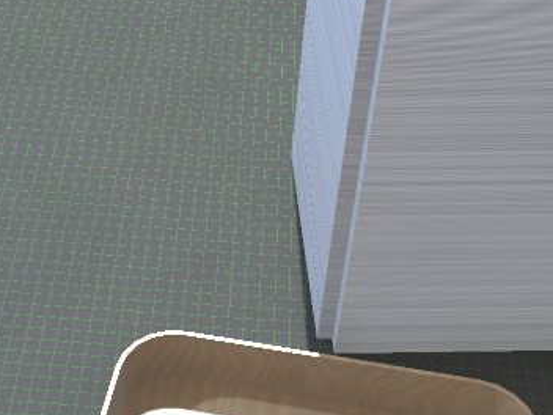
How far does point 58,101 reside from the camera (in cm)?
92.9

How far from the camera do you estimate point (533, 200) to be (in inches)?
26.63

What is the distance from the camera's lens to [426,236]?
689mm

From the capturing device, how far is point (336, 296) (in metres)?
0.740

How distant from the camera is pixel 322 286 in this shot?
0.741 m

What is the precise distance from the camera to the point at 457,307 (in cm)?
73.5
